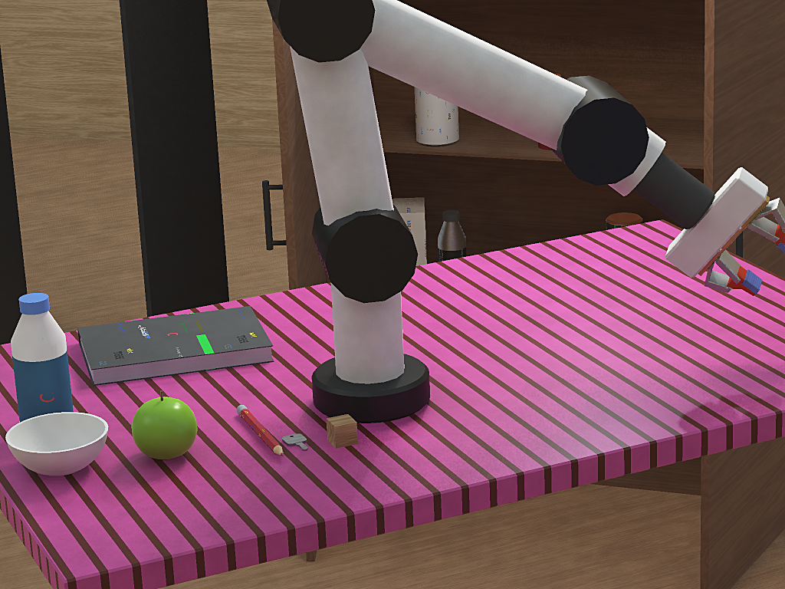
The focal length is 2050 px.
viewer distance to the pencil @ <260, 429>	208 cm
the bowl @ <57, 442> observed depth	207 cm
shallower of the book @ <174, 345> and pixel <52, 48>	the book @ <174, 345>
farther item, pixel <0, 526> vs pixel <407, 357>	pixel <0, 526>
spatial distance the pencil @ <260, 429> to the book @ <174, 345>	25 cm
